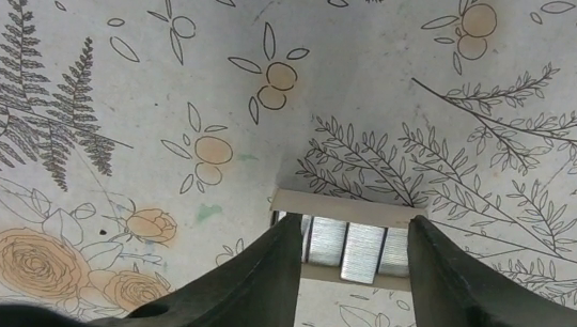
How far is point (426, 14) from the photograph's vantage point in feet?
0.421

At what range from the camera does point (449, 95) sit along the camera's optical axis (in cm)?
13.9

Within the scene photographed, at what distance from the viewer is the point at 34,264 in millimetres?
205

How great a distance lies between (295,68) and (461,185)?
6.9 cm

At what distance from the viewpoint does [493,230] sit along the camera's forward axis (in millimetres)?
163

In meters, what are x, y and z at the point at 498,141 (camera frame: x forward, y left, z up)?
(0.145, -0.069, 0.007)

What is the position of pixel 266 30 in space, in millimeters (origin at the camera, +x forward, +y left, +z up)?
(139, 6, 39)

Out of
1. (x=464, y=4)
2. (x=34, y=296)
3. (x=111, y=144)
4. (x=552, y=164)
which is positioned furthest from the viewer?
(x=34, y=296)

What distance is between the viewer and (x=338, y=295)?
0.191 metres

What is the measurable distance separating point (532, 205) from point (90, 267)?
0.176m

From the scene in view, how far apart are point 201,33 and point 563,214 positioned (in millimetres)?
138

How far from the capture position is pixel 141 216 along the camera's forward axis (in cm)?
18.3

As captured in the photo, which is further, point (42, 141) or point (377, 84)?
point (42, 141)

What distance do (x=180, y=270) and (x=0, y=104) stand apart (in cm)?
8.6

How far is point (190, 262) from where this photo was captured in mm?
192

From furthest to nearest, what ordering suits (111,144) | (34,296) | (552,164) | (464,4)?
(34,296), (111,144), (552,164), (464,4)

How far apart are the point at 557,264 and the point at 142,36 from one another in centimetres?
16.8

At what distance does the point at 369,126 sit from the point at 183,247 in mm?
90

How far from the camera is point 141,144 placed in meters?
0.166

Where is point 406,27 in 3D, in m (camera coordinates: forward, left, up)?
(0.131, -0.034, 0.040)

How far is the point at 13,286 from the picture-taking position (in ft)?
0.701

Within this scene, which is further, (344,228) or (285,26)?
(344,228)
